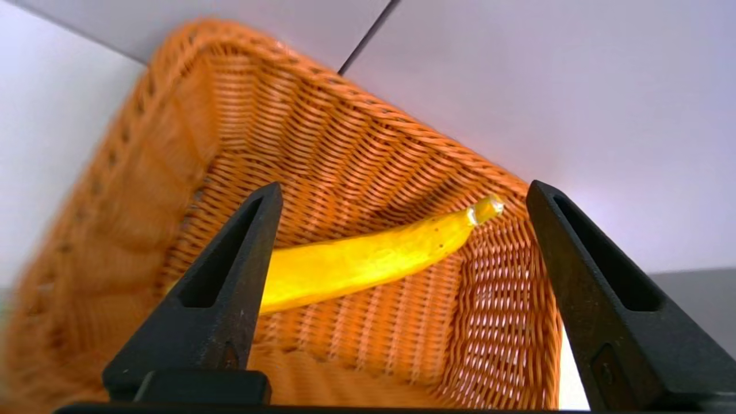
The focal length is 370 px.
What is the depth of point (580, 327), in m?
0.084
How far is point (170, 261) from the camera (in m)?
0.224
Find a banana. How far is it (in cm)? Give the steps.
Position in the image: (368, 261)
Edge pixels: (375, 233), (388, 282)
Size in the image = √((388 - 375)² + (282 - 233)²) = 51 px
Real size ≈ 3.4 cm
Depth = focal length × real size / size in the image = 370 × 3.4 / 51 = 24.7 cm
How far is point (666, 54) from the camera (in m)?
0.185
